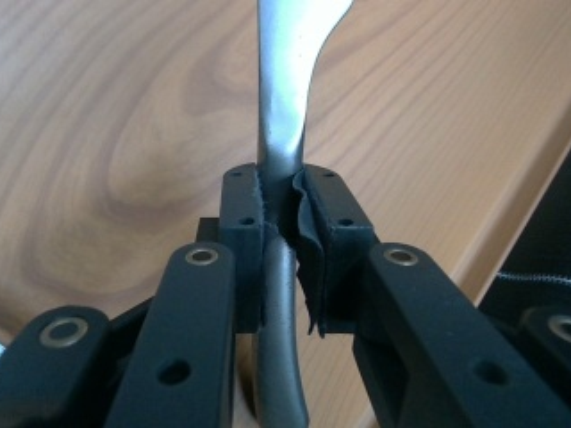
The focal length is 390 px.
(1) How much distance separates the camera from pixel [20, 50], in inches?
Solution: roughly 4.3 inches
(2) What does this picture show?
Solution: It shows a black gripper clasping a silver metal utensil over a wood-grained surface.
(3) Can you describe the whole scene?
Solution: A black two-fingered gripper is holding a shiny silver metal utensil upright in the view. Behind it is a wooden surface with visible grain. A dark area with a light, stitch-like line shows beyond the wood's edge on the right.
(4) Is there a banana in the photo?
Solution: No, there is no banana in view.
